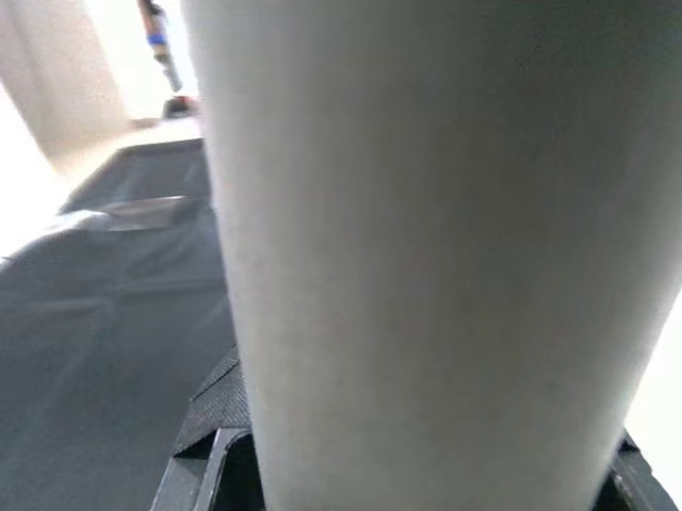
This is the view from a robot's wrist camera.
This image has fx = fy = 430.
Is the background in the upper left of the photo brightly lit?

Yes, it is.

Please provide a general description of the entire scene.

A large, smooth grey object with a rounded appearance fills much of the view at close range, with dark gripper-like parts visible near the bottom edge. To the left, a dark, slightly creased covering extends into the distance. The background is brightly lit and blurred, with pale surfaces and a few indistinct items near the top.

At what distance from the camera does the point at <426, 213> appear?

3.9 cm

How much extra depth does the spot at <48, 258> have over the spot at <531, 19>?

32.1 cm

closer one? the spot at <564, 187> / the spot at <42, 444>

the spot at <564, 187>

Roughly how far is the spot at <42, 444> from the point at <426, 213> in the actual scene?

26.3 cm

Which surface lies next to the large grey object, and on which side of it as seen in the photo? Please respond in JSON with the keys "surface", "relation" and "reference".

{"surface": "dark creased covering", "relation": "to the left of", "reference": "large grey object"}

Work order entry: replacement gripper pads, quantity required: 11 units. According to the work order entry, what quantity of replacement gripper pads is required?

11 units

